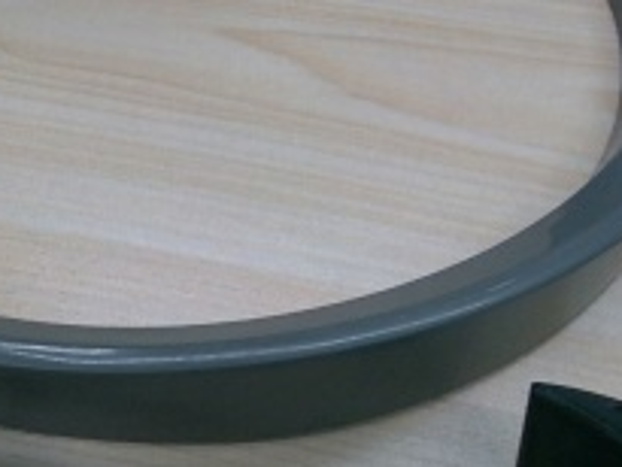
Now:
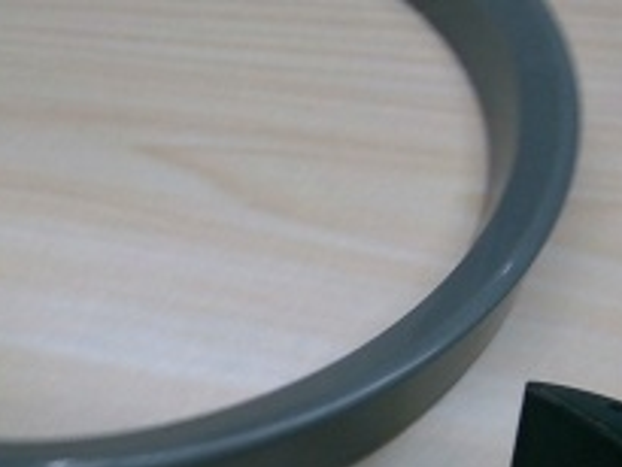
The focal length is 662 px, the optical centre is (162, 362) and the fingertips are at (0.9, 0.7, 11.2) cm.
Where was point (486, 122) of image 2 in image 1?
[615, 14]
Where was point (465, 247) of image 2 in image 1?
[606, 150]
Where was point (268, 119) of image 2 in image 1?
[368, 6]
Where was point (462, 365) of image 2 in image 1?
[607, 278]
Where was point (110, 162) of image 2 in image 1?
[190, 45]
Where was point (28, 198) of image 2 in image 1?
[97, 80]
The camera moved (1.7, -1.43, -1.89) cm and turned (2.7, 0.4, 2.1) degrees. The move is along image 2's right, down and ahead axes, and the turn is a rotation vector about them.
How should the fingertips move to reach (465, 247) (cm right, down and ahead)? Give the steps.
Match in image 1: (606, 150)
Lens distortion: small
With the camera's turn undone = (606, 150) rotated by (-2.7, -0.4, -2.1) degrees = (586, 169)
Disparity in x = 586 − 465 = 121 px
Pixels from centre = 586 − 162 = 424 px
Depth = (focal length × move right − pixels from centre × move ahead) ÷ disparity = (662 × 1.7 − 424 × (-1.89)) ÷ 121 = (1125.4 − (-801.36)) ÷ 121 = 1926.76 ÷ 121 = 15.9 cm
Right of the camera = (x − centre x) × depth ÷ focal length = (465 − 162) × 15.9 ÷ 662 = 7.3 cm
Down from the camera = (y − centre y) × depth ÷ focal length = (247 − 362) × 15.9 ÷ 662 = -2.8 cm
Offset = (right, down, depth) − fingertips = (7.3, -2.8, 15.9) − (0.9, 0.7, 11.2) = (6.4, -3.5, 4.7) cm
Is that point where the fingertips would close? no
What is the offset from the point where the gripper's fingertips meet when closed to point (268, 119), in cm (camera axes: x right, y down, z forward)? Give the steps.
Match in image 1: (368, 6)
Lens distortion: small
With the camera's turn undone = (368, 6) rotated by (-2.7, -0.4, -2.1) degrees = (346, 39)
Disparity in y = 39 − 119 = -80 px
Pixels from centre = 39 − 362 = -323 px
Depth = (focal length × move down − pixels from centre × move ahead) ÷ disparity = (662 × (-1.43) − (-323) × (-1.89)) ÷ (-80) = (-946.66 − 610.47) ÷ (-80) = -1557.13 ÷ (-80) = 19.5 cm
Right of the camera = (x − centre x) × depth ÷ focal length = (268 − 162) × 19.5 ÷ 662 = 3.1 cm
Down from the camera = (y − centre y) × depth ÷ focal length = (119 − 362) × 19.5 ÷ 662 = -7.2 cm
Offset = (right, down, depth) − fingertips = (3.1, -7.2, 19.5) − (0.9, 0.7, 11.2) = (2.2, -7.9, 8.3) cm
Is that point where the fingertips would close? no
